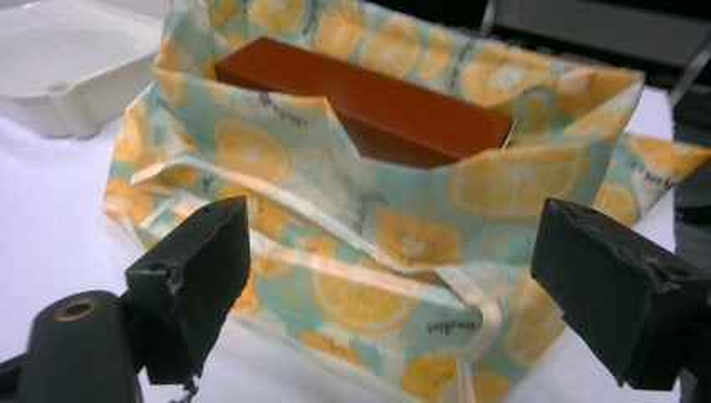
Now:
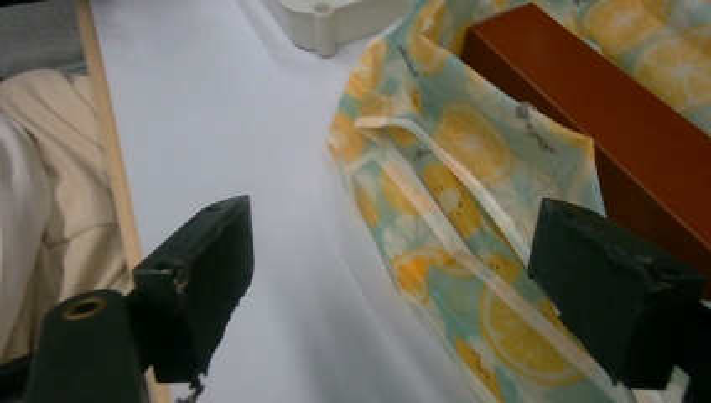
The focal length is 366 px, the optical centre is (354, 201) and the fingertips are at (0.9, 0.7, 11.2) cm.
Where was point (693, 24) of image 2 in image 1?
[379, 22]
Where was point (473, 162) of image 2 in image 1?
[259, 169]
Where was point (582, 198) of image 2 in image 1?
[341, 150]
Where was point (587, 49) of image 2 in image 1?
[321, 58]
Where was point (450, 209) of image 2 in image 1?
[253, 218]
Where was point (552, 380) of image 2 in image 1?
[398, 320]
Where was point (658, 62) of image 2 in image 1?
[372, 53]
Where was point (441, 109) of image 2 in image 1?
[212, 135]
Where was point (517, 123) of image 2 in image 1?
[267, 111]
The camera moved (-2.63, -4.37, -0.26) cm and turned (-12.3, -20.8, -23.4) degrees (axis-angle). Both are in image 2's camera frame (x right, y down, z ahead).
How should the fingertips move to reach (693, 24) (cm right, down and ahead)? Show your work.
In image 1: (379, 22)
Lens distortion: small
With the camera's turn undone = (379, 22) rotated by (12.3, 20.8, 23.4) degrees = (650, -60)
Shift in y = -60 − 24 = -84 px
Pixels from centre = -60 − 201 = -261 px
Depth = (focal length × move down − pixels from centre × move ahead) / shift = (366 × (-4.37) − (-261) × (-0.26)) / (-84) = (-1599.42 − 67.86) / (-84) = -1667.28 / (-84) = 19.8 cm
Right of the camera = (x − centre x) × depth / focal length = (693 − 354) × 19.8 / 366 = 18.3 cm
Down from the camera = (y − centre y) × depth / focal length = (24 − 201) × 19.8 / 366 = -9.6 cm
Offset = (right, down, depth) − fingertips = (18.3, -9.6, 19.8) − (0.9, 0.7, 11.2) = (17.4, -10.3, 8.6) cm
Between the fingers? no
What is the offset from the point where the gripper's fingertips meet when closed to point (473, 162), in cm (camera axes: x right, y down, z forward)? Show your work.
In image 1: (259, 169)
Lens distortion: small
With the camera's turn undone = (259, 169) rotated by (12.3, 20.8, 23.4) degrees = (427, 80)
Shift in y = 80 − 162 = -82 px
Pixels from centre = 80 − 201 = -121 px
Depth = (focal length × move down − pixels from centre × move ahead) / shift = (366 × (-4.37) − (-121) × (-0.26)) / (-82) = (-1599.42 − 31.46) / (-82) = -1630.88 / (-82) = 19.9 cm
Right of the camera = (x − centre x) × depth / focal length = (473 − 354) × 19.9 / 366 = 6.5 cm
Down from the camera = (y − centre y) × depth / focal length = (162 − 201) × 19.9 / 366 = -2.1 cm
Offset = (right, down, depth) − fingertips = (6.5, -2.1, 19.9) − (0.9, 0.7, 11.2) = (5.6, -2.8, 8.7) cm
Between the fingers? no
